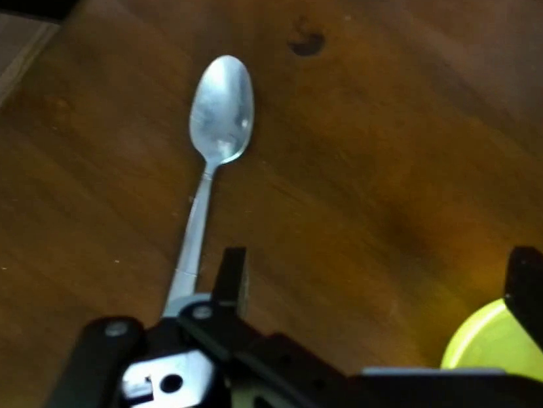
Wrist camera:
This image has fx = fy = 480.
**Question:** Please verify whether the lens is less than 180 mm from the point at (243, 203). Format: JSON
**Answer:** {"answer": false}

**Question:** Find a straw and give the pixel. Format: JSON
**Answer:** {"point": null}

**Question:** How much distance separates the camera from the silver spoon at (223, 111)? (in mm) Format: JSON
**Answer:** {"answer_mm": 254}

